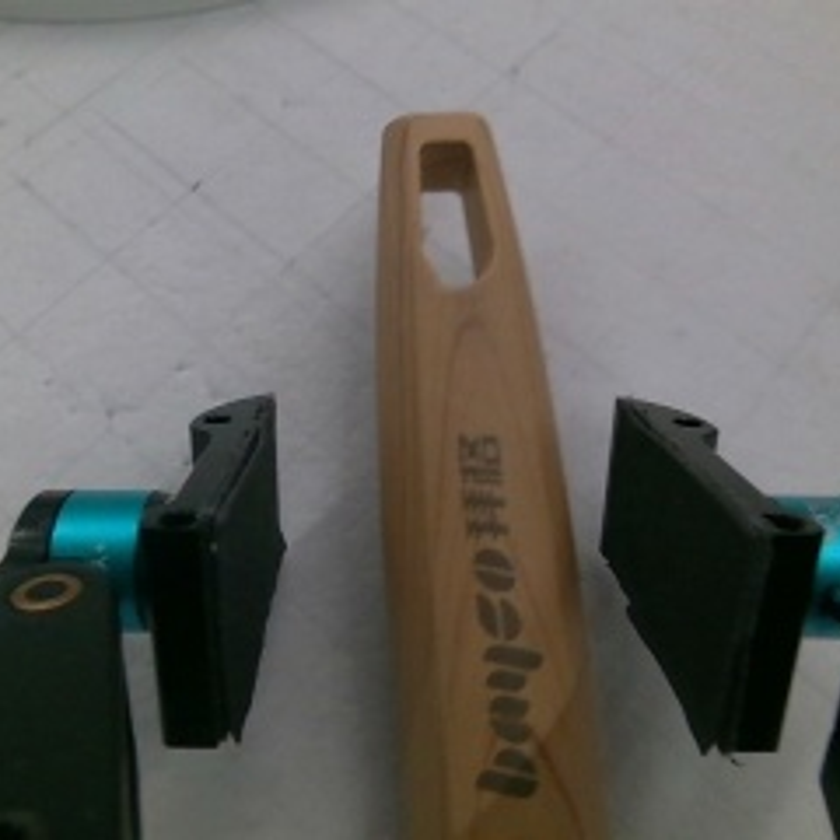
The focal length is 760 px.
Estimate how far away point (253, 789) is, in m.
0.098
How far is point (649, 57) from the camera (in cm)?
14.7
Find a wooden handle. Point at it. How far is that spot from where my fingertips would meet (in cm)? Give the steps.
Where the fingertips would meet: pixel (436, 469), depth ≈ 11.4 cm
Wooden handle: pixel (502, 778), depth ≈ 7.9 cm
Forward = object depth - fingertip depth = 7.9 - 11.4 = -3.5 cm
Right of the fingertips ≈ 0.4 cm
Down from the fingertips ≈ 3.0 cm
Total distance = √(forward² + right² + down²) = √((-3.5)² + 0.4² + 3.0²) = 4.6 cm
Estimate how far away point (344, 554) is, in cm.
10.9
